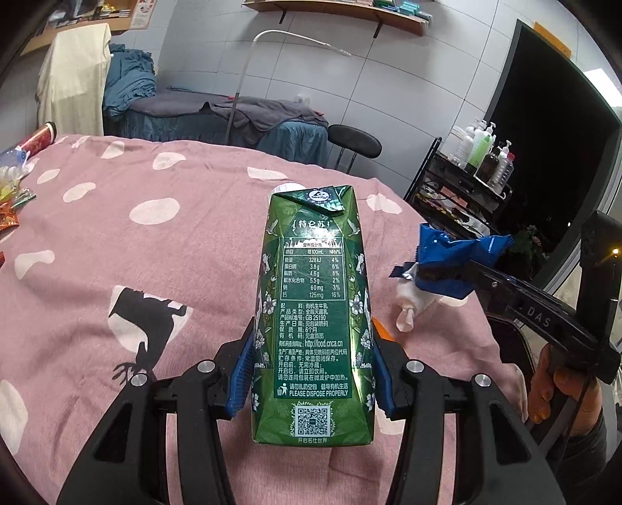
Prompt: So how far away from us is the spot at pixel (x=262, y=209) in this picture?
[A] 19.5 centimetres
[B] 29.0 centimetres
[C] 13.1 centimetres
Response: B

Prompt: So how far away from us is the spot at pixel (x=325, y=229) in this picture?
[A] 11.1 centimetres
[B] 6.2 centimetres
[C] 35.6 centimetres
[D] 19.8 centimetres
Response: A

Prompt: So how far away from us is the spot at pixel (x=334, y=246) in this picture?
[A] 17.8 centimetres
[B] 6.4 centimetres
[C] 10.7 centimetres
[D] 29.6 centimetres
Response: C

